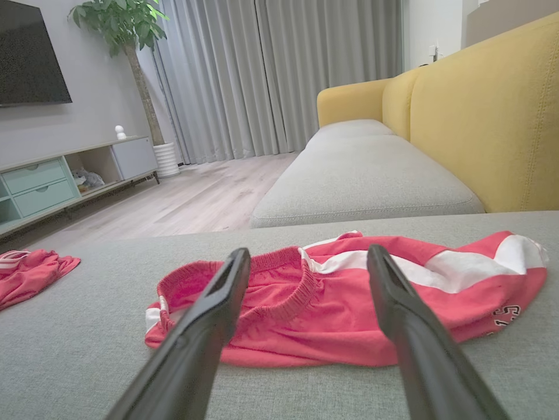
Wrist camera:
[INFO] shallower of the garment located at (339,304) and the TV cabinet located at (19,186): garment
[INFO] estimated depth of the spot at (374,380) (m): 0.2
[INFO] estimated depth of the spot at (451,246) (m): 0.3
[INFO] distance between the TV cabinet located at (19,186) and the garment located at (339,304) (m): 2.4
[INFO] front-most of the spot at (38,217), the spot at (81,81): spot at (38,217)
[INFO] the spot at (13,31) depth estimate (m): 2.2
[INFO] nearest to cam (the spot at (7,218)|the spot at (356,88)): spot at (7,218)
